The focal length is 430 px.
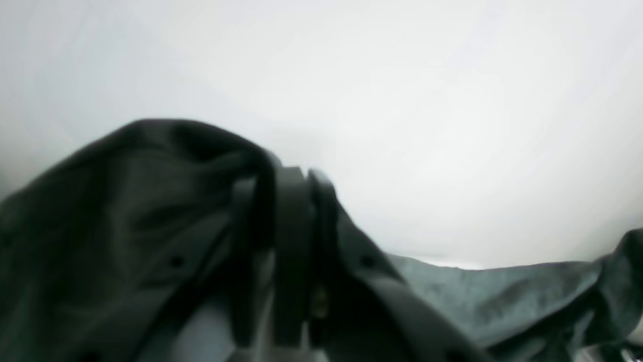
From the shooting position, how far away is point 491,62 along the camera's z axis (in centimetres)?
67.6

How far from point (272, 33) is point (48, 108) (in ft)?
0.940

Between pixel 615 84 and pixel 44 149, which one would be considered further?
pixel 615 84

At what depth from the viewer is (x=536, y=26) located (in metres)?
0.661

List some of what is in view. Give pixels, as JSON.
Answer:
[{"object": "t-shirt", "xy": [29, 263]}, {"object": "cloth", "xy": [639, 249]}]

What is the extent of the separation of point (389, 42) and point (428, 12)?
0.193 ft

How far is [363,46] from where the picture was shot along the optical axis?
586 mm

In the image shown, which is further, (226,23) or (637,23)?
(637,23)

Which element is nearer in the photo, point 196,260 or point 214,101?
point 196,260

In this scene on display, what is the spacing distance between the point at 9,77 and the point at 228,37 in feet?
0.821

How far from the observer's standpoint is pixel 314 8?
0.528 m

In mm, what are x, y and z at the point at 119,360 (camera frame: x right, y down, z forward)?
(-30, 26, 58)

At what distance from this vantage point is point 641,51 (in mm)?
765

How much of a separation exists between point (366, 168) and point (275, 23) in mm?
301

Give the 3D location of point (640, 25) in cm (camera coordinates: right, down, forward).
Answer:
(48.9, -23.7, 72.7)

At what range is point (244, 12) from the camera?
499mm

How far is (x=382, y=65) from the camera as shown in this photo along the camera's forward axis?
2.019 feet

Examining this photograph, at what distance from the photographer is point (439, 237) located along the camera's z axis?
3.109 ft
